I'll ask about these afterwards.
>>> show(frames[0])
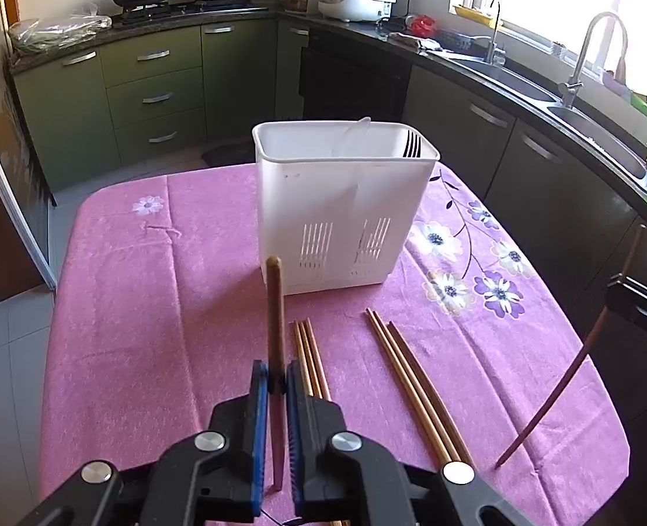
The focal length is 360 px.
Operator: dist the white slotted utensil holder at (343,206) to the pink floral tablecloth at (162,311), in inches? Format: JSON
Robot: {"answer_in": 7.8}
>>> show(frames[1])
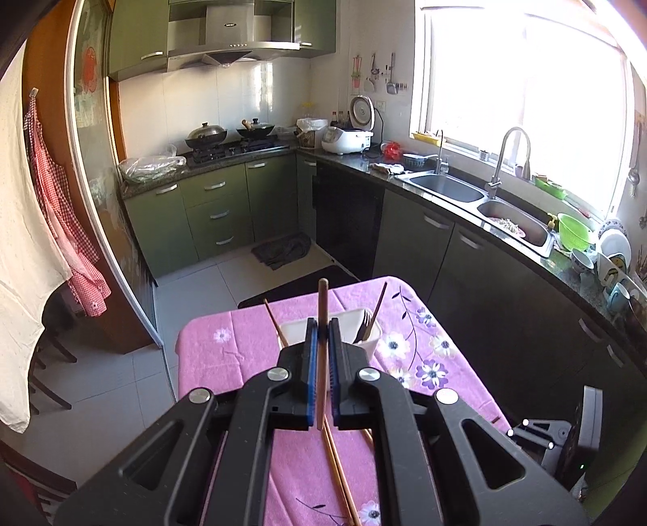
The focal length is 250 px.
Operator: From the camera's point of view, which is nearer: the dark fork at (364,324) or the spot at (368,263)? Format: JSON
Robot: {"answer": "dark fork at (364,324)"}
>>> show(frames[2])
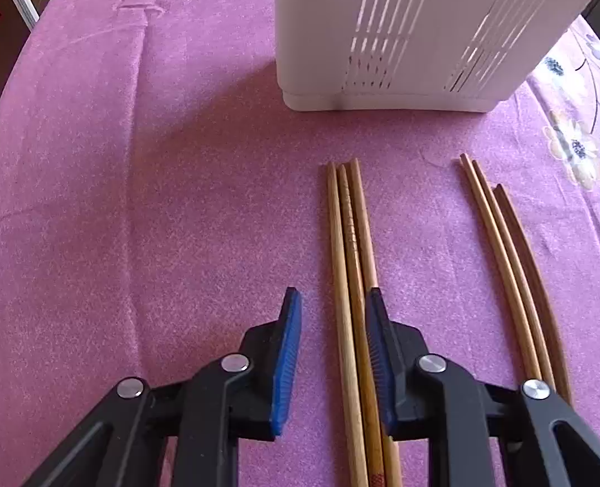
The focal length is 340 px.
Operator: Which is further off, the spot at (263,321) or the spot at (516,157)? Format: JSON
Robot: {"answer": "spot at (516,157)"}
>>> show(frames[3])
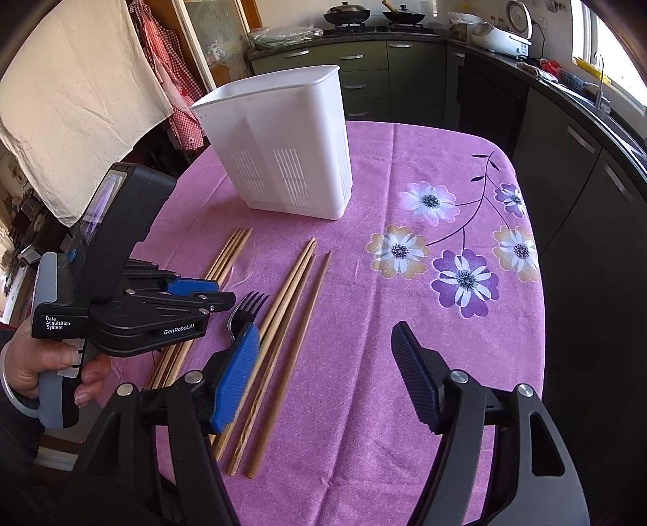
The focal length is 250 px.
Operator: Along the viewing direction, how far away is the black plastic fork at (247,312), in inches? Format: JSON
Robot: {"answer_in": 8.9}
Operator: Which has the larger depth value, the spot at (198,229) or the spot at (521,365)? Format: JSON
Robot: {"answer": "spot at (198,229)"}
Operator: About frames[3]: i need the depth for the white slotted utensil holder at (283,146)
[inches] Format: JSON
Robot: {"answer_in": 7.9}
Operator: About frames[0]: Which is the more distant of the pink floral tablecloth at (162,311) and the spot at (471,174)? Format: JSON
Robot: {"answer": "spot at (471,174)"}
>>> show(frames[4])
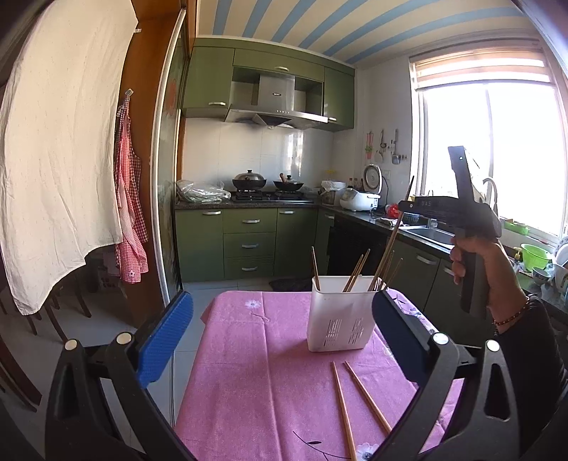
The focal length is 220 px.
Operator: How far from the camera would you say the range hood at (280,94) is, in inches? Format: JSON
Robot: {"answer_in": 72.0}
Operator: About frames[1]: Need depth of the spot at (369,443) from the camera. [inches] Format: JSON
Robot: {"answer_in": 13.2}
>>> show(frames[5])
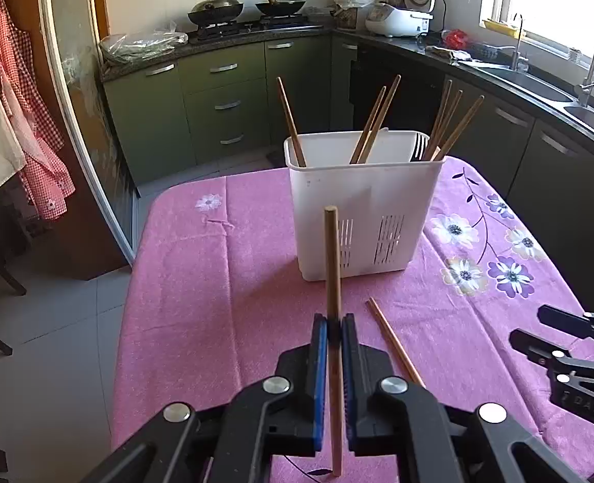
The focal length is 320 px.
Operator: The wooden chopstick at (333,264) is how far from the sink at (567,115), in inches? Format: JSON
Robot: {"answer_in": 38.5}
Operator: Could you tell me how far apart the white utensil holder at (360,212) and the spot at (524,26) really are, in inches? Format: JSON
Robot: {"answer_in": 66.7}
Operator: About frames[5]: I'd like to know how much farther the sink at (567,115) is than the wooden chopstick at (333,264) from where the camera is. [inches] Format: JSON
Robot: {"answer_in": 19.4}
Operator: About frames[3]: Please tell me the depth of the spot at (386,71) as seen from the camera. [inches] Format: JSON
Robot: {"answer_in": 47.3}
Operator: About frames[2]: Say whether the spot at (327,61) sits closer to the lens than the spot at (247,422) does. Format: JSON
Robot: {"answer": false}
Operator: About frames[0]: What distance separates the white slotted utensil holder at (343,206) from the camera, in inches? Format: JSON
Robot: {"answer_in": 11.1}
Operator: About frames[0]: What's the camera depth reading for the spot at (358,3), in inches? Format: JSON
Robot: {"answer_in": 48.9}
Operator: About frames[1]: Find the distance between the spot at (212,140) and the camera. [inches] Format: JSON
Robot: {"answer_in": 57.8}
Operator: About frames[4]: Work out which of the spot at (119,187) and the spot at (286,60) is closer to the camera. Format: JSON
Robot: {"answer": "spot at (119,187)"}
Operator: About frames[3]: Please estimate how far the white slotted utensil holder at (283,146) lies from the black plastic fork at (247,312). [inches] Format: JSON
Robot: {"answer_in": 6.1}
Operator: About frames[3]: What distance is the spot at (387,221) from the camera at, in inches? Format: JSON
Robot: {"answer_in": 10.3}
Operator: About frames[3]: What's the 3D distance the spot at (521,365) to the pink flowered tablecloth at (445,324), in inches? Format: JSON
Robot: {"answer_in": 3.5}
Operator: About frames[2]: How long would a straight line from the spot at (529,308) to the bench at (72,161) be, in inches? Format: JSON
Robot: {"answer_in": 10.3}
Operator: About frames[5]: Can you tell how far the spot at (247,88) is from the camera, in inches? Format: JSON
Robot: {"answer_in": 62.9}
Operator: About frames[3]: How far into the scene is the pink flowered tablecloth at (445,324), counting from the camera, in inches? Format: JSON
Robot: {"answer_in": 7.5}
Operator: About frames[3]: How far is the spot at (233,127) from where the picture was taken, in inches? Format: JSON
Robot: {"answer_in": 7.7}
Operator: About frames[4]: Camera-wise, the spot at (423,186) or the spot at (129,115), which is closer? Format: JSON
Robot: {"answer": "spot at (129,115)"}
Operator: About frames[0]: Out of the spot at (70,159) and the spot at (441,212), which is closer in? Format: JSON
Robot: {"answer": "spot at (441,212)"}
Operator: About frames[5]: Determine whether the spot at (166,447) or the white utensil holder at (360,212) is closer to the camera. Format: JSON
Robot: {"answer": "spot at (166,447)"}
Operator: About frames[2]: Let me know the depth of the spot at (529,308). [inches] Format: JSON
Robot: {"answer_in": 5.6}
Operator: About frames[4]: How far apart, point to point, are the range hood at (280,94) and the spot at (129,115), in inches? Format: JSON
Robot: {"answer_in": 57.0}
